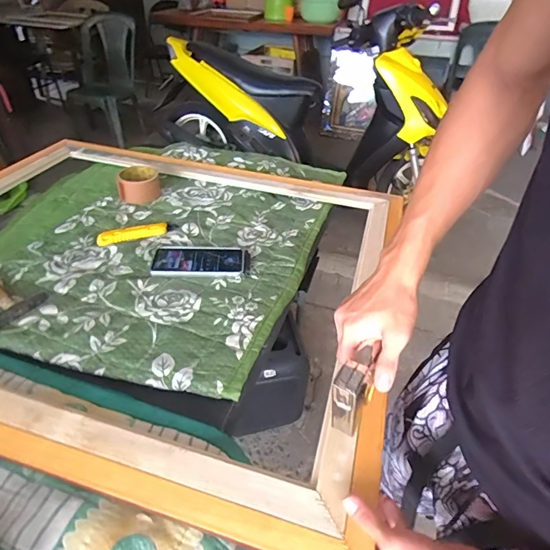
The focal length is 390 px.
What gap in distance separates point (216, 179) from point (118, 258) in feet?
1.123

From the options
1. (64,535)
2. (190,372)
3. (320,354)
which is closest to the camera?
(64,535)

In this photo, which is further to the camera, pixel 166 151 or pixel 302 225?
pixel 166 151

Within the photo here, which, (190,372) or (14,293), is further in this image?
(14,293)

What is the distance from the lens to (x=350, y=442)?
16.94 inches

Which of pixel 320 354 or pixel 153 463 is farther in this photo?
pixel 320 354

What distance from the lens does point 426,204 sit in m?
0.392

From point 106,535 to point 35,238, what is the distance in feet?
1.909

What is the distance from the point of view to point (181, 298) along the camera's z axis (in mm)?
627

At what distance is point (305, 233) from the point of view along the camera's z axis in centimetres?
81.2

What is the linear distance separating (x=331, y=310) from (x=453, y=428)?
4.511 feet

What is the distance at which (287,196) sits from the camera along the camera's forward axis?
91.6cm

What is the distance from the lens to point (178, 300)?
2.042 ft

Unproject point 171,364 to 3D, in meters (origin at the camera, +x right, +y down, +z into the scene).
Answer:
(-0.137, 0.119, 0.523)

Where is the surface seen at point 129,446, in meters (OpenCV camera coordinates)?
(-0.156, 0.183, 0.420)

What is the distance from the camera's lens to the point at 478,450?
1.162 feet

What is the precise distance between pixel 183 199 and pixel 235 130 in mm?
1363

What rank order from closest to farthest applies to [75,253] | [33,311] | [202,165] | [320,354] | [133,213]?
1. [33,311]
2. [75,253]
3. [133,213]
4. [202,165]
5. [320,354]

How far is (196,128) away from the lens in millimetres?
2380

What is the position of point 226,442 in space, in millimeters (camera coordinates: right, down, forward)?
(-56, 195, 458)

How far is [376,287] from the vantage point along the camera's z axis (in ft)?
1.348

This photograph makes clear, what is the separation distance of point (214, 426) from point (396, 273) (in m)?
0.279

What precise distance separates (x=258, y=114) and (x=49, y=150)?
139.8cm
